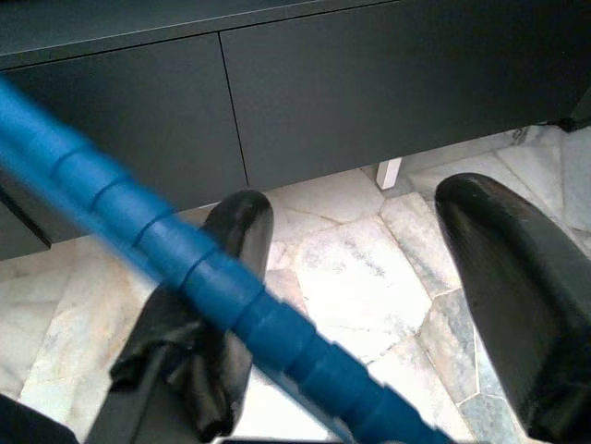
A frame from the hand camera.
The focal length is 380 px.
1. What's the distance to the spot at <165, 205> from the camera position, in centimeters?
6.6 centimeters from the camera.
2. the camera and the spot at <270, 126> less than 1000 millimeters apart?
yes
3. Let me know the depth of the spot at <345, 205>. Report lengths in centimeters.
It's about 105.7 centimeters away.
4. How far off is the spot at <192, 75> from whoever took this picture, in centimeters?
The spot at <192, 75> sits about 51.2 centimeters away.
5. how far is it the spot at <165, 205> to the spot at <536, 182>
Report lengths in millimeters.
I get 1299 millimeters.
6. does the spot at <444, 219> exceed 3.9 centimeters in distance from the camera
yes
